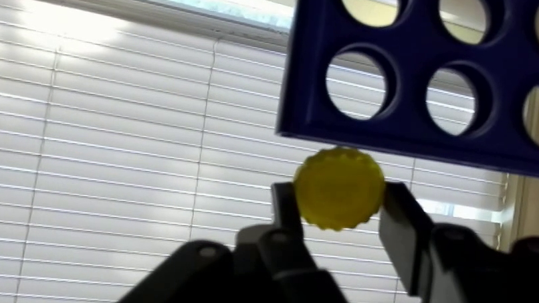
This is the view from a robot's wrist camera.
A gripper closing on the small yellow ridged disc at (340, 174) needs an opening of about 2.9cm.
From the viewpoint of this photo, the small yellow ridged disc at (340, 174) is 15.6cm away.
